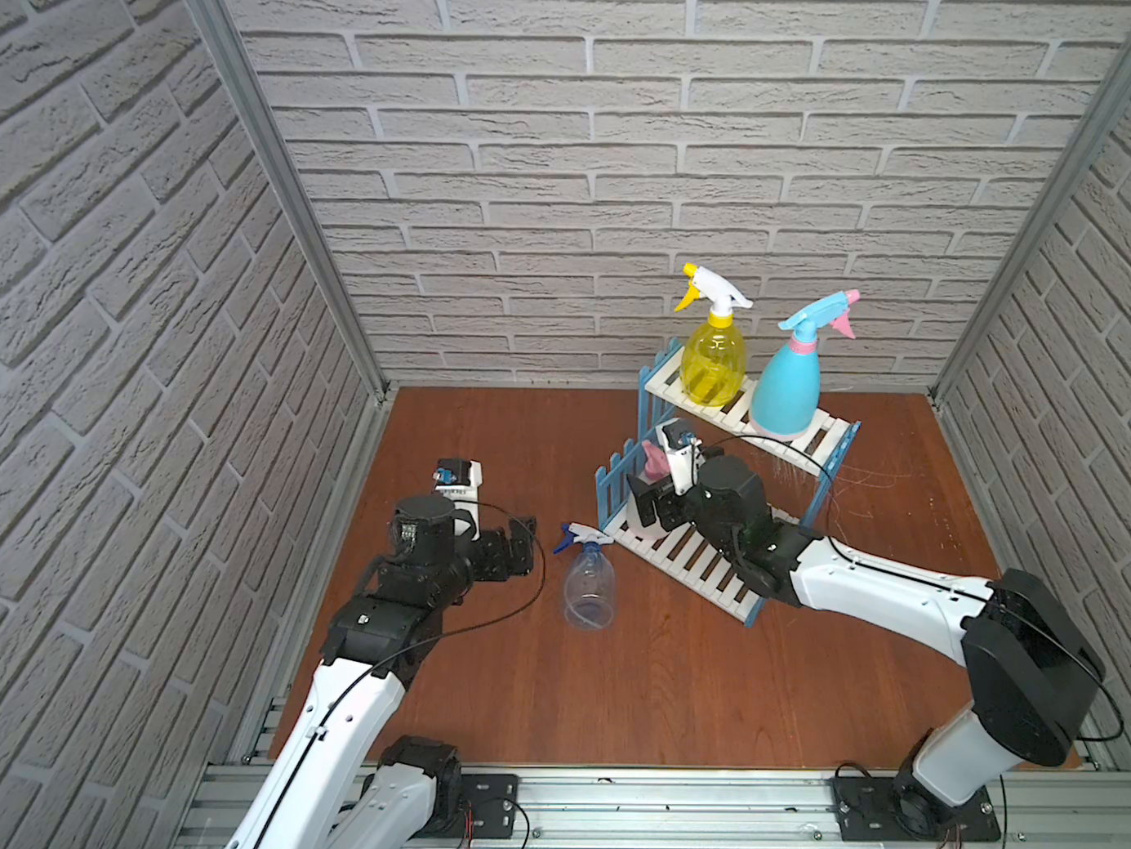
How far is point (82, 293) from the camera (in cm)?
58.1
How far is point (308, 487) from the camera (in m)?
1.02
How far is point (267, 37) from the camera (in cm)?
78.2
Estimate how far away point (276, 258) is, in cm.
91.8
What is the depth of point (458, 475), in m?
0.66
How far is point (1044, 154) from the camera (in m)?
0.89
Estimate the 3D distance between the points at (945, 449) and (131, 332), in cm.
125.7
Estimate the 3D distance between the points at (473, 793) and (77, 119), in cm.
85.3
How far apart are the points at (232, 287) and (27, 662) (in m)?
0.50
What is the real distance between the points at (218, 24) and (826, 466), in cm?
95.4
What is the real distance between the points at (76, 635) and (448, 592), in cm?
36.4
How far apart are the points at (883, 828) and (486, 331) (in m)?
1.01
